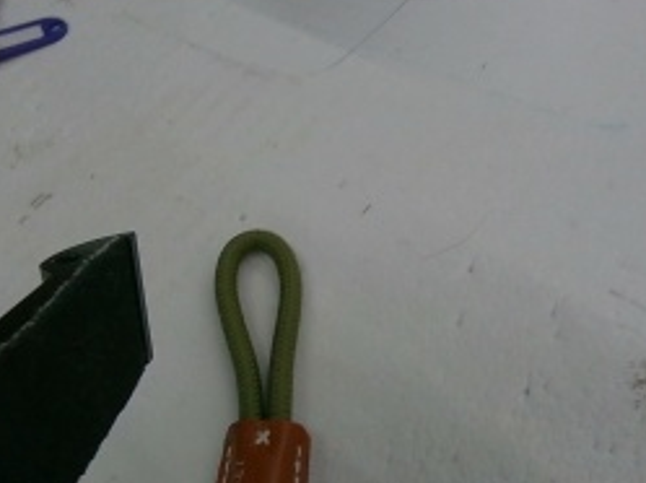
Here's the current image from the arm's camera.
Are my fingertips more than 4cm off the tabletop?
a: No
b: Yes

b: Yes

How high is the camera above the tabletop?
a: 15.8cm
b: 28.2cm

a: 15.8cm

